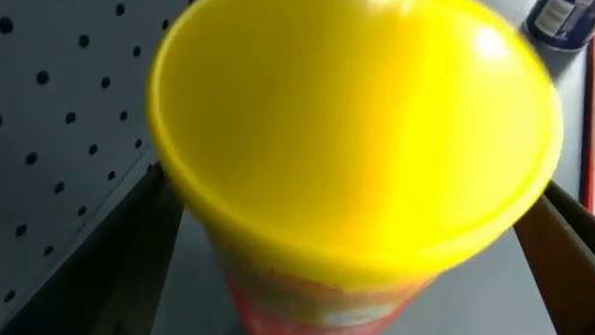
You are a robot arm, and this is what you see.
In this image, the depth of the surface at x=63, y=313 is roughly 72 mm.
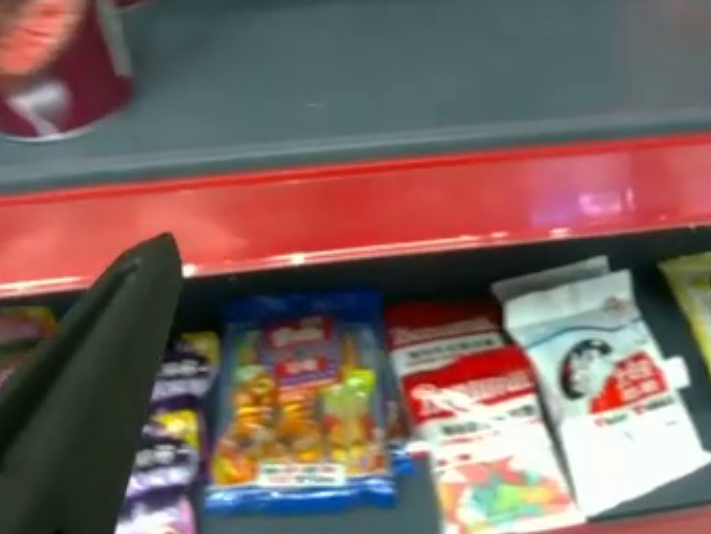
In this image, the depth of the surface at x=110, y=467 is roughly 96 mm.
